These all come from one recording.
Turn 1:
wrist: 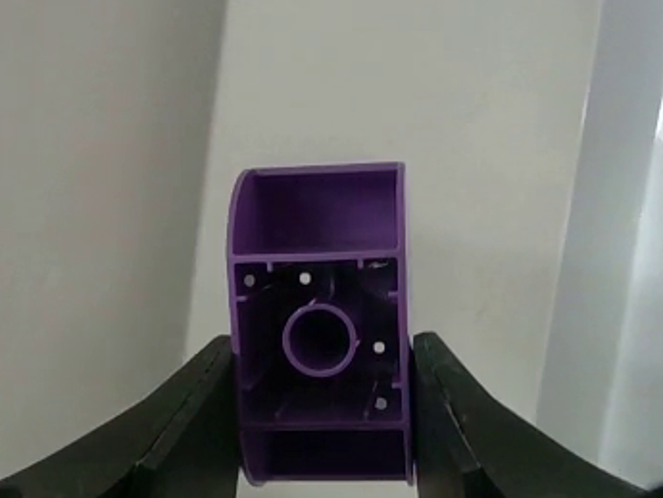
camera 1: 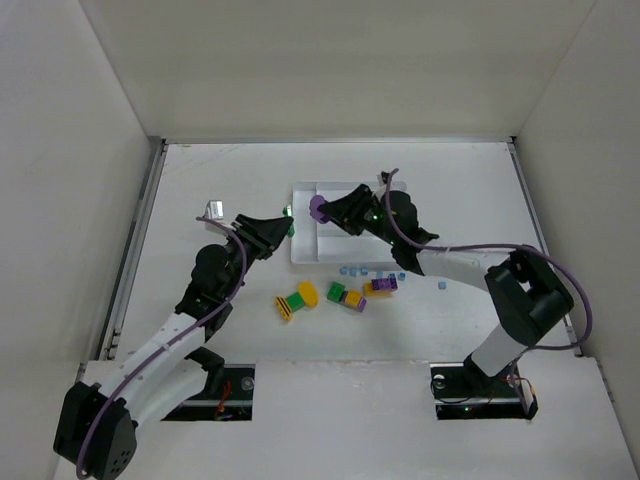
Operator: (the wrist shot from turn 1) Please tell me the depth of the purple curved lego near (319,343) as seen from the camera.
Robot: Its depth is about 13.7 cm.
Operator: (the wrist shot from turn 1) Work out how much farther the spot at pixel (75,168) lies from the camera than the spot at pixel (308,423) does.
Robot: The spot at pixel (75,168) sits 50.4 cm further back.
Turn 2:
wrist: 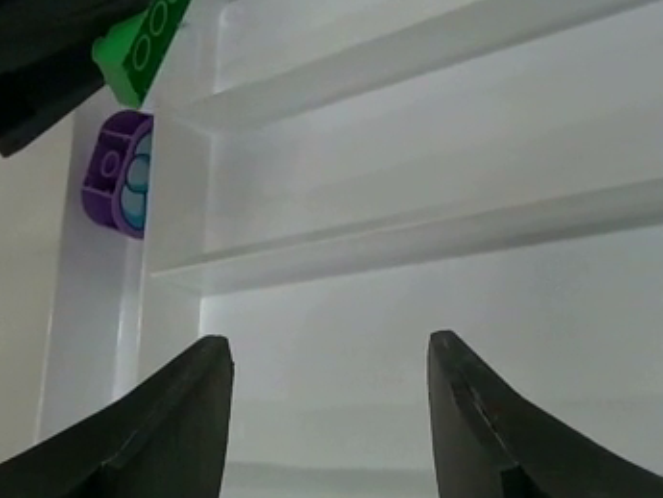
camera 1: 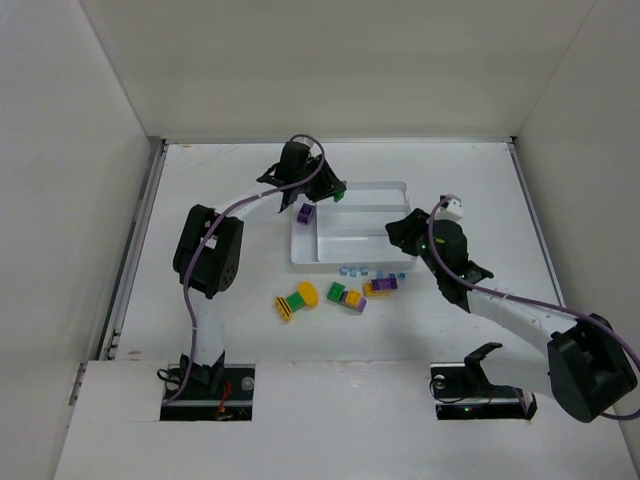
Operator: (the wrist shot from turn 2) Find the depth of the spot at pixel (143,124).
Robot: Somewhere near 37.1 cm.
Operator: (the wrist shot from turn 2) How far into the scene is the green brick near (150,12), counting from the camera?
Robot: Roughly 28.0 cm.
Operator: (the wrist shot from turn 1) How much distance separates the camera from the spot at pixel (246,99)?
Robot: I'd estimate 57.1 cm.
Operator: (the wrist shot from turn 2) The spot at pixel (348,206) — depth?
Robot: The spot at pixel (348,206) sits about 32.5 cm away.
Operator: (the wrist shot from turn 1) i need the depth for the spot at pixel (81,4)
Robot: Close to 61.7 cm.
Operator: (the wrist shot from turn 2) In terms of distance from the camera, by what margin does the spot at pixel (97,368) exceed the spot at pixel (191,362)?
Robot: by 26.9 cm
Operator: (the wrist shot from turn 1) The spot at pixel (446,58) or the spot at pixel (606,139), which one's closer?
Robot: Going with the spot at pixel (606,139).
